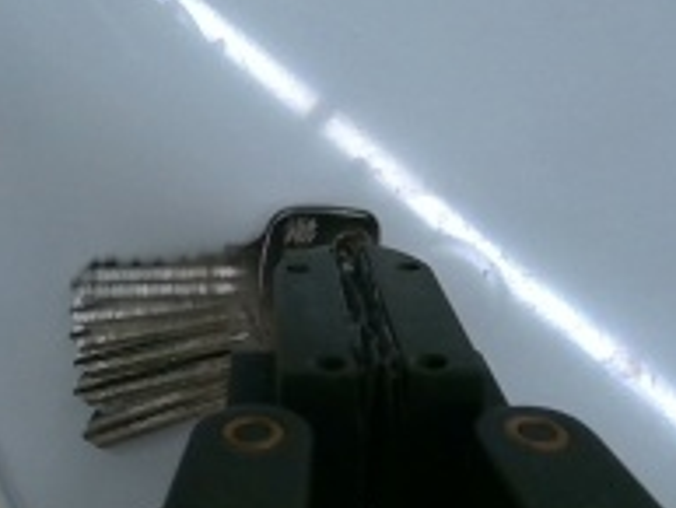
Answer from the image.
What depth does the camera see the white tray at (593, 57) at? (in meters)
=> approx. 0.137 meters
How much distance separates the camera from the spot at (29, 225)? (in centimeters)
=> approx. 12.7 centimeters
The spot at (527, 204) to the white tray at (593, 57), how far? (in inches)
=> approx. 1.1 inches
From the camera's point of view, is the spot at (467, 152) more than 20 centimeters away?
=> no
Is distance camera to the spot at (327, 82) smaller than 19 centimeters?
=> yes
